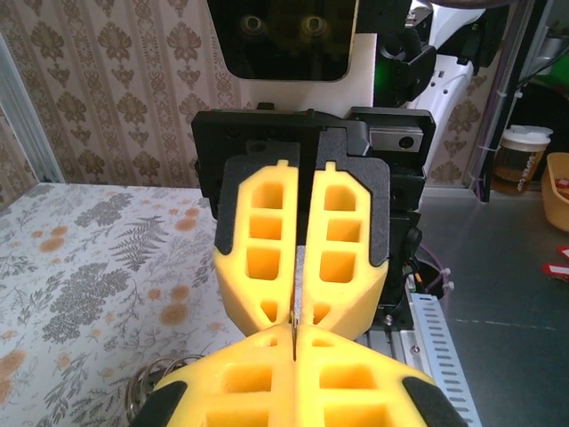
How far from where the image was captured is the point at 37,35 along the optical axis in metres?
0.684

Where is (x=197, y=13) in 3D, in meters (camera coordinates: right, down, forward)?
(-0.167, -0.372, 0.638)

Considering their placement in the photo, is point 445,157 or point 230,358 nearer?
point 230,358

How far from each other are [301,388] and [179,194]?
29.55 inches

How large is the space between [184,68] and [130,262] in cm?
39.9

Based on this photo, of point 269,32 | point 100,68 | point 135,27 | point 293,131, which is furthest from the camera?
point 100,68

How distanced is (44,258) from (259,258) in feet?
2.092

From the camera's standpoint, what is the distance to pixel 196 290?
0.537 m

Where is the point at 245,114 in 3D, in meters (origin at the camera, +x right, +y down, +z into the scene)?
(-0.017, -0.041, 0.141)

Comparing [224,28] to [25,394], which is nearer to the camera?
[224,28]

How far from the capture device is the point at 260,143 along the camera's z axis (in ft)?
0.446

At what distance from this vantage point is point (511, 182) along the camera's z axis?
732 millimetres

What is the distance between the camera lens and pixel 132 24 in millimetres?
658

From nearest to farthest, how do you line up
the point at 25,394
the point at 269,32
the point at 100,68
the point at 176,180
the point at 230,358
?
the point at 230,358, the point at 269,32, the point at 25,394, the point at 100,68, the point at 176,180

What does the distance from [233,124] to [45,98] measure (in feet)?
2.757

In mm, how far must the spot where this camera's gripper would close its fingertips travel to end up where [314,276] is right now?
20

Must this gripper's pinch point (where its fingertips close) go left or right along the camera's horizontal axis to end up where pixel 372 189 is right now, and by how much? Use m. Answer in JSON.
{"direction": "right", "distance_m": 0.027}

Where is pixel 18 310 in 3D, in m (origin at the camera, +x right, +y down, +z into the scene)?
(-0.395, 0.142, 0.503)

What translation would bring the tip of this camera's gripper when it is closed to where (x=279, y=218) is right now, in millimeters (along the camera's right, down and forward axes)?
(-4, -33, 21)

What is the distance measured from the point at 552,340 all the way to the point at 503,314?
0.202ft

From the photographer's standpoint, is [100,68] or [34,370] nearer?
[34,370]

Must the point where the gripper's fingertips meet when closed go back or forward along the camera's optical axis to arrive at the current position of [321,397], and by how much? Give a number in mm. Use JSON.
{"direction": "back", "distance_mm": 35}

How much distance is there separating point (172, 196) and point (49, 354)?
38.9cm

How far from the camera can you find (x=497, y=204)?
730 millimetres

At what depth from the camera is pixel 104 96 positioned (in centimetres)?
74.7

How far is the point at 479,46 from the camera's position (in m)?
0.408

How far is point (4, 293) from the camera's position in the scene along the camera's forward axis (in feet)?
1.745
